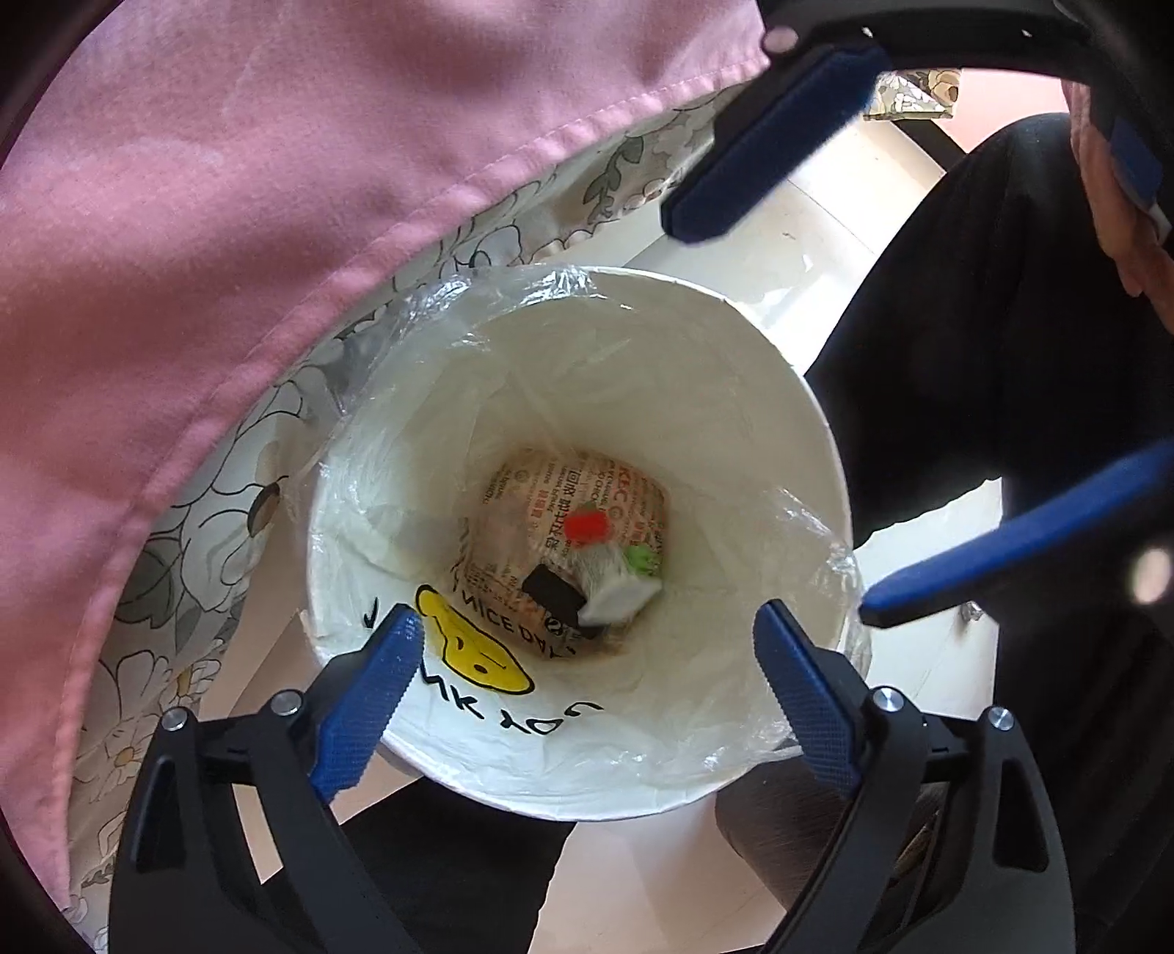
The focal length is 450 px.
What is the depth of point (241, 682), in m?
0.348
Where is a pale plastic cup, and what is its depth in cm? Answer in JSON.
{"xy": [617, 588], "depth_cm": 41.7}
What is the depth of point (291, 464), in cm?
15.5
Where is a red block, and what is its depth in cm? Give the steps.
Location: (588, 525)
Edge pixels: (563, 530), (609, 522)
Size in pixels = √((609 - 563)² + (530 - 522)²) = 47 px
True size ≈ 4.7 cm
Depth = focal length · true size / size in pixels = 450 · 4.7 / 47 = 45.0 cm
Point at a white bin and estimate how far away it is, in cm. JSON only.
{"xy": [800, 412], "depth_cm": 19.7}
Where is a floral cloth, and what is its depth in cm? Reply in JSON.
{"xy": [221, 478], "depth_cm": 11.5}
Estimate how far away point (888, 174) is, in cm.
66.3
